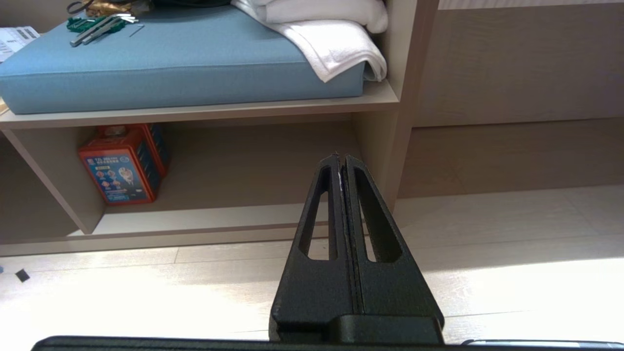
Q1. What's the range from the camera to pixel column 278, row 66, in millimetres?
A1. 610 millimetres

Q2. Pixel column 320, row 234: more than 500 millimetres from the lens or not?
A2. yes

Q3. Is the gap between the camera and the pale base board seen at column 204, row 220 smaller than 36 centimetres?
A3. no

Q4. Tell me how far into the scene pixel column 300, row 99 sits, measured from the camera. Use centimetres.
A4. 65.1 centimetres

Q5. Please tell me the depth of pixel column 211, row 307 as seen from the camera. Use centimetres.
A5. 76.7 centimetres

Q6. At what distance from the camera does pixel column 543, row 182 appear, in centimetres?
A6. 106.5 centimetres

